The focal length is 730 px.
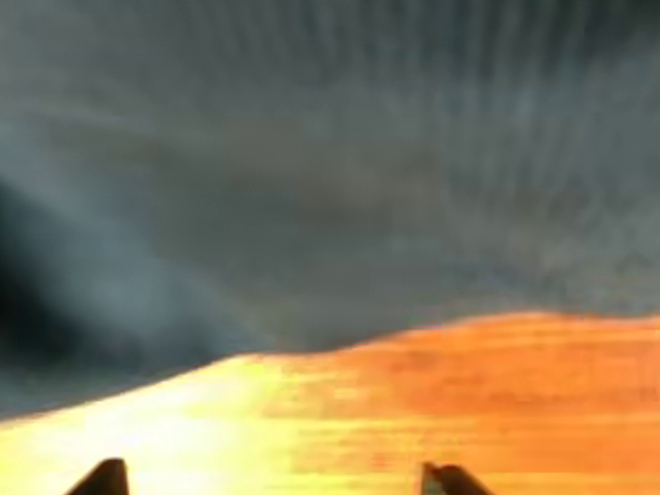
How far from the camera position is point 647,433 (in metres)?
0.12

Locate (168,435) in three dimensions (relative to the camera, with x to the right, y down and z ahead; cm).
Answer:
(-3.0, 3.5, 13.2)

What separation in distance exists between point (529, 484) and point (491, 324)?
0.105 feet

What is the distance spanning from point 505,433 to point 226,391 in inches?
1.87

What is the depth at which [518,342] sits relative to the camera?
11.4cm

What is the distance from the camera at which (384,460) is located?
0.13 metres

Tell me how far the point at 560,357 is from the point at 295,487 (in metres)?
0.05

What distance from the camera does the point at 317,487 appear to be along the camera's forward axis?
13.2 centimetres

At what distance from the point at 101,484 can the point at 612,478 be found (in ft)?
0.27

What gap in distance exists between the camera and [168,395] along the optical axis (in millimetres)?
129

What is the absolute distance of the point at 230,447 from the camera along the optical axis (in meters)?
0.13

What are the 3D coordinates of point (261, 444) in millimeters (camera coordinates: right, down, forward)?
(-12, 35, 130)

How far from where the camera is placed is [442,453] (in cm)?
12.5

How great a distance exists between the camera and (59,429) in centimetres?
13.5

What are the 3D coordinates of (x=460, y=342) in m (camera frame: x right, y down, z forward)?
(0.020, 0.015, 0.115)

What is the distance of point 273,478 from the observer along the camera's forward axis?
0.437ft
